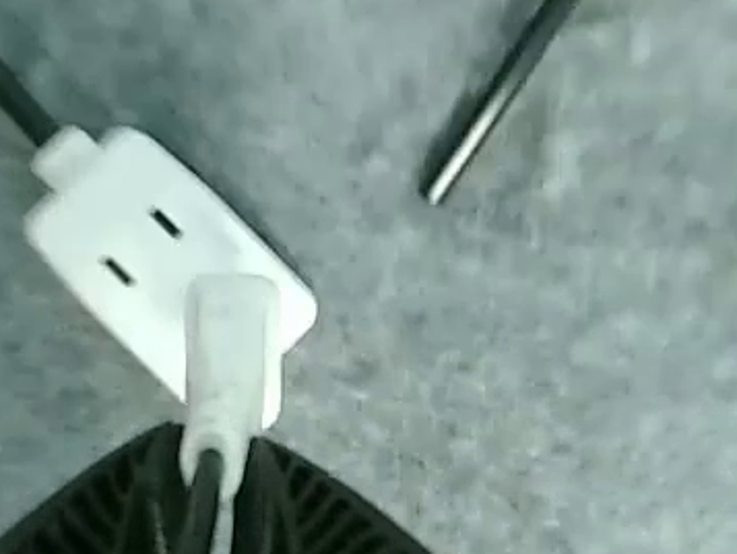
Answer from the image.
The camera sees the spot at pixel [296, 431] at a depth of 18.2 cm.
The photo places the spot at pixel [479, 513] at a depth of 18.1 cm.
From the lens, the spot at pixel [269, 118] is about 17.6 cm away.
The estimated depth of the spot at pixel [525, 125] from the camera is 17.5 cm.
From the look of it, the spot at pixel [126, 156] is 16.1 cm from the camera.
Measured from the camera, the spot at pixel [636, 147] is 17.5 cm away.
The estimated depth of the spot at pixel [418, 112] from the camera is 17.6 cm.
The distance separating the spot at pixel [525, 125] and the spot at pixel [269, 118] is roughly 4.7 cm.
